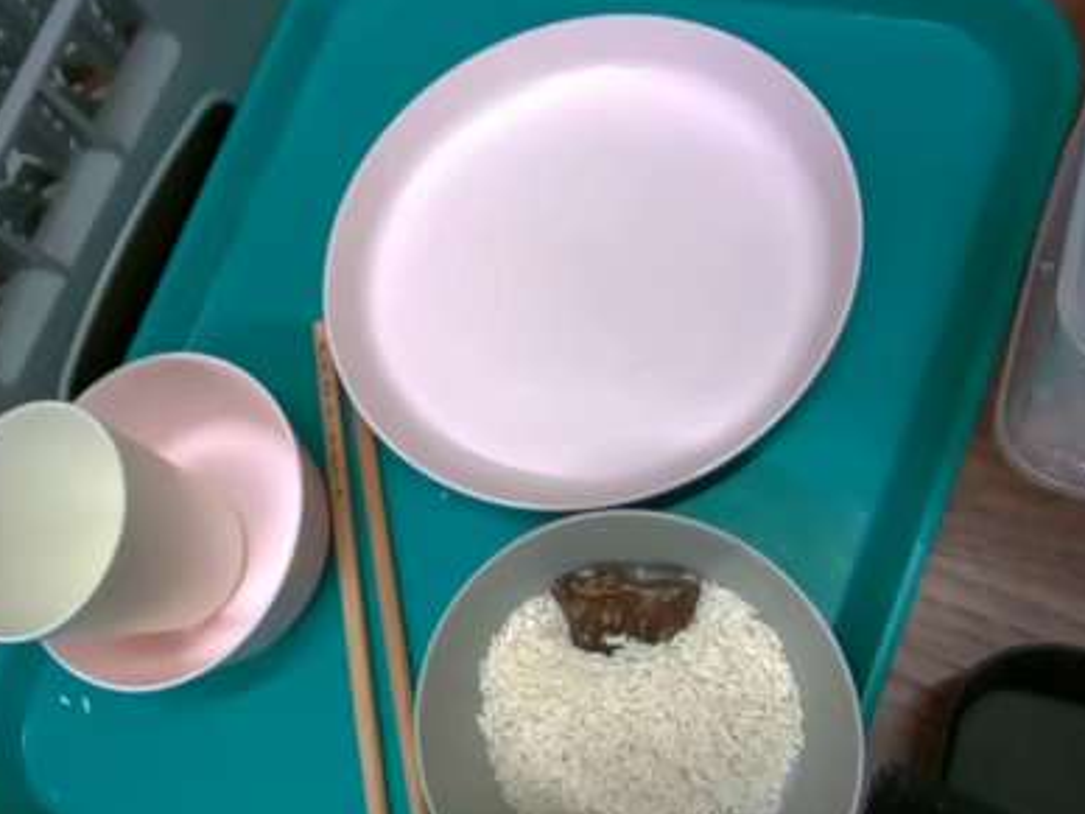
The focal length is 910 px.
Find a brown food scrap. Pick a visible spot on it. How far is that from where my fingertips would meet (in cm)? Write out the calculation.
Where the fingertips would meet: at (417, 808), depth ≈ 9.5 cm
Brown food scrap: at (630, 602), depth ≈ 27.2 cm
Ahead = object depth − fingertip depth = 27.2 − 9.5 = 17.7 cm
Right of the fingertips ≈ 6.3 cm
Down from the fingertips ≈ 0.4 cm
Straight-line distance = √(ahead² + right² + down²) = √(17.7² + 6.3² + 0.4²) = 18.8 cm
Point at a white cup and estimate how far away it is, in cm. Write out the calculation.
Pixel: (88, 546)
Opposite edges: (81, 413), (93, 634)
Apparent span = √((93 − 81)² + (634 − 413)²) = 221 px
Actual span ≈ 6.8 cm
Depth = focal length × actual span / apparent span = 910 × 6.8 / 221 = 28.0 cm
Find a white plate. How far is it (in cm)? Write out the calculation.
Pixel: (599, 239)
Opposite edges: (328, 262), (859, 262)
Apparent span = 859 − 328 = 531 px
Actual span ≈ 18.5 cm
Depth = focal length × actual span / apparent span = 910 × 18.5 / 531 = 31.7 cm
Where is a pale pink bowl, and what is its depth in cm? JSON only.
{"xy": [183, 404], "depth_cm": 34.4}
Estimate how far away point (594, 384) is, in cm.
31.7
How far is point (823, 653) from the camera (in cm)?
24.0
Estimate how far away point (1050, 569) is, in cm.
26.2
